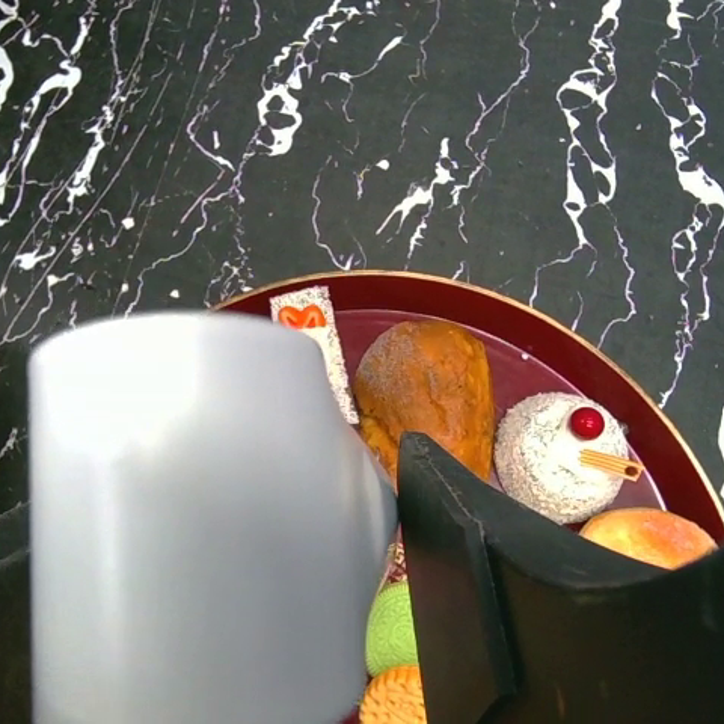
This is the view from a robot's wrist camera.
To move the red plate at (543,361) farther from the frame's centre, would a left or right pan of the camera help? Left.
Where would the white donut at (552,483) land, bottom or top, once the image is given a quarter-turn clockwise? Bottom.
